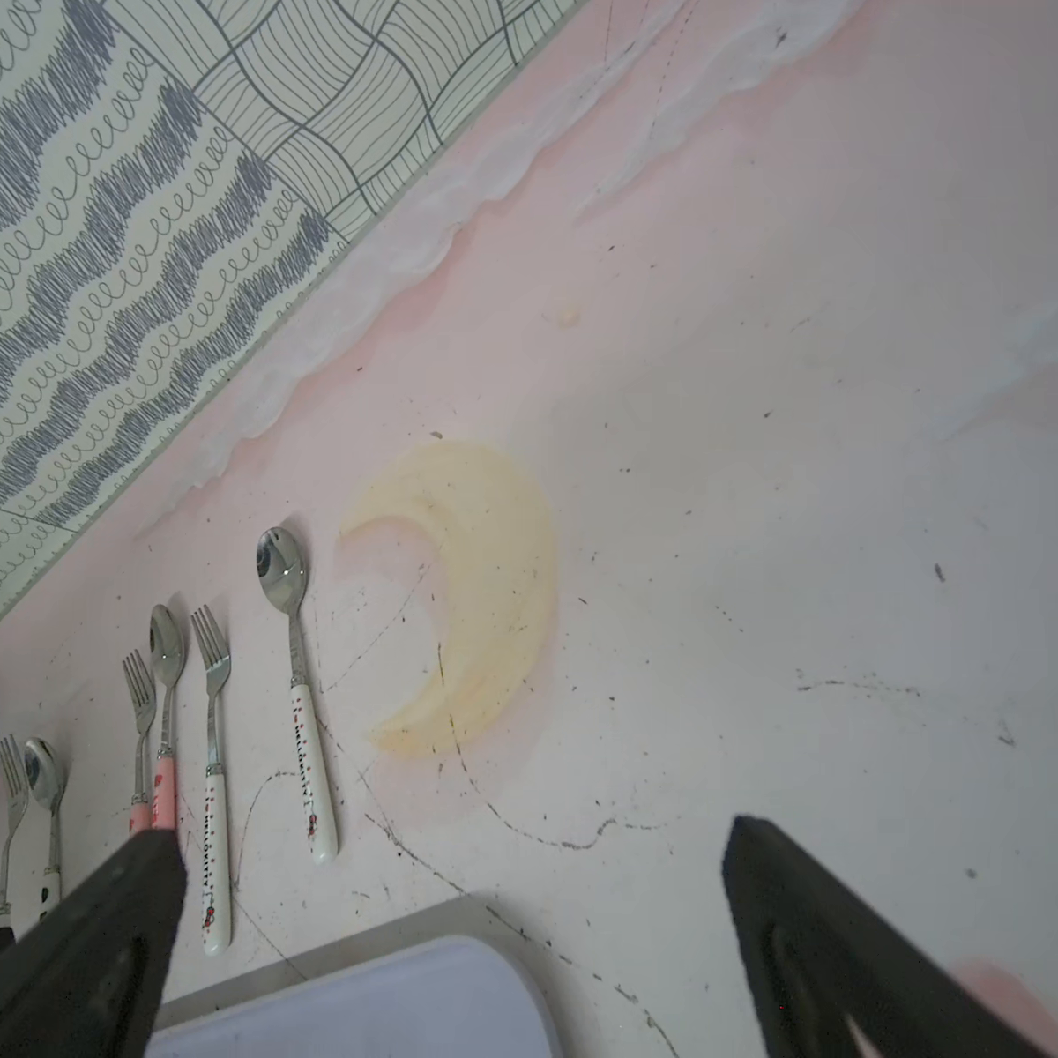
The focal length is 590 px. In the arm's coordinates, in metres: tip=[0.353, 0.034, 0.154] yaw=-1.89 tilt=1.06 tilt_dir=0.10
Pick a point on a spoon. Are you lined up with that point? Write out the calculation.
Spoon: at (280, 563)
Spot straight below the gripper: (697, 846)
Gap right in the picture ≈ -0.212 m
Gap up in the picture ≈ 0.137 m
Picture right, in the arm's axes = (cos(yaw), sin(yaw)) = (cos(-1.89), sin(-1.89)) = (-0.314, -0.949)
Picture up, in the arm's axes = (-sin(yaw), cos(yaw)) = (0.949, -0.314)
Move = gap right × picture right + gap up × picture up = -0.212 × (-0.314, -0.949) + 0.137 × (0.949, -0.314) = (0.197, 0.158) m
Goal = tip + move = (0.353, 0.034) + (0.197, 0.158) = (0.550, 0.192) m
Length of the move = √(0.197² + 0.158²) = 0.253 m
Lined up (within 0.02 m)? 0.253 ≥ 0.02, so no
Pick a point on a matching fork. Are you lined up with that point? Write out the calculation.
Matching fork: at (216, 651)
Spot straight below the gripper: (697, 846)
Gap right in the picture ≈ -0.285 m
Gap up in the picture ≈ 0.101 m
Picture right, in the arm's axes = (cos(yaw), sin(yaw)) = (cos(-1.89), sin(-1.89)) = (-0.314, -0.949)
Picture up, in the arm's axes = (-sin(yaw), cos(yaw)) = (0.949, -0.314)
Move = gap right × picture right + gap up × picture up = -0.285 × (-0.314, -0.949) + 0.101 × (0.949, -0.314) = (0.185, 0.239) m
Goal = tip + move = (0.353, 0.034) + (0.185, 0.239) = (0.538, 0.273) m
Length of the move = √(0.185² + 0.239²) = 0.302 m
Lined up (within 0.02 m)? 0.302 ≥ 0.02, so no
